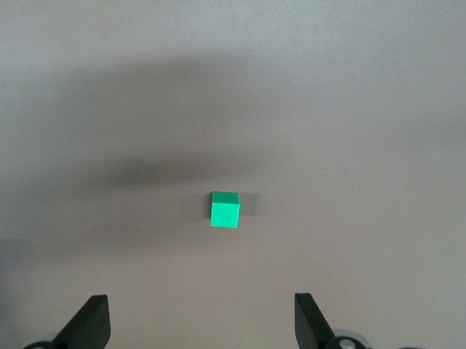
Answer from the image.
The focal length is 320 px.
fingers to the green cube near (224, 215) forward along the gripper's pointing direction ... 25 cm.
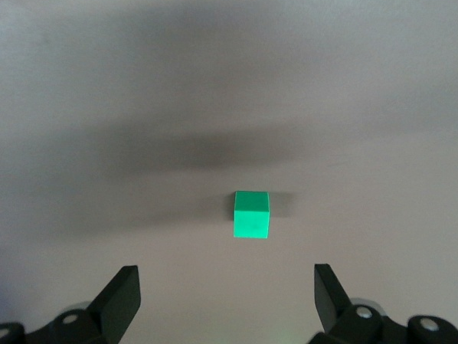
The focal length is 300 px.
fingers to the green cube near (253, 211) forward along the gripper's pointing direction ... 14 cm.
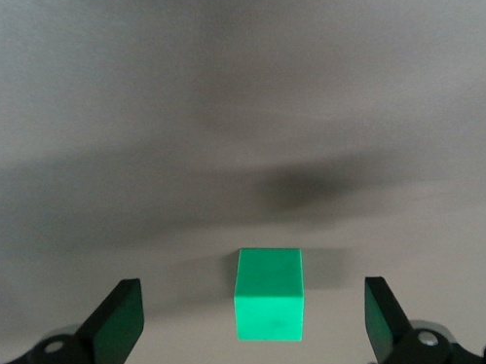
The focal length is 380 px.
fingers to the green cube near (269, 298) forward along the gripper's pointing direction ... 3 cm.
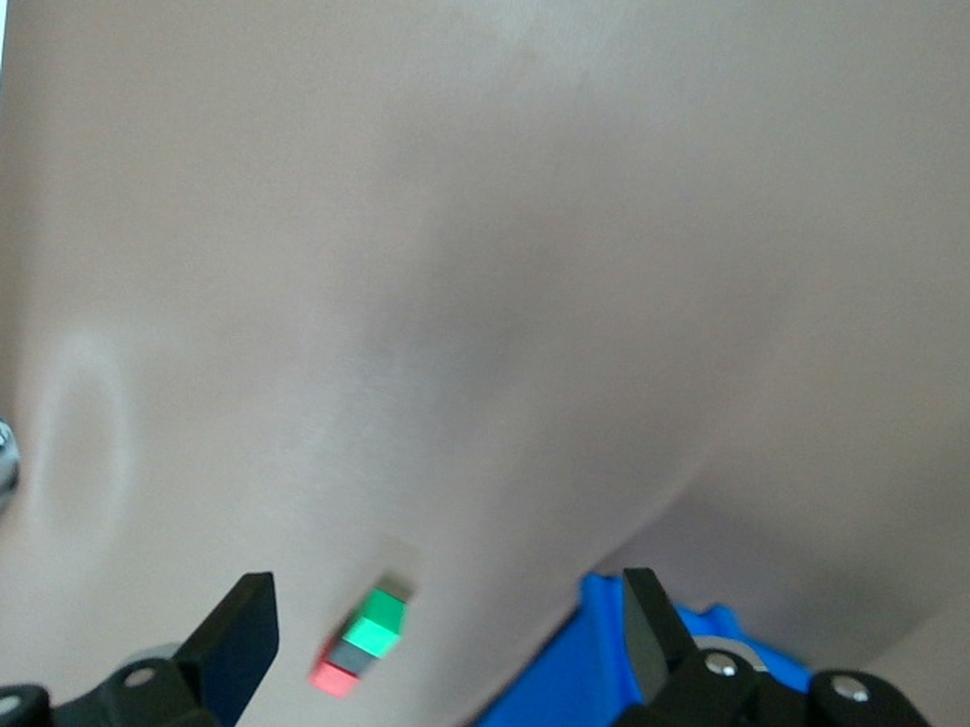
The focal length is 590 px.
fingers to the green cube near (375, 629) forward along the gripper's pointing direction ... 32 cm.
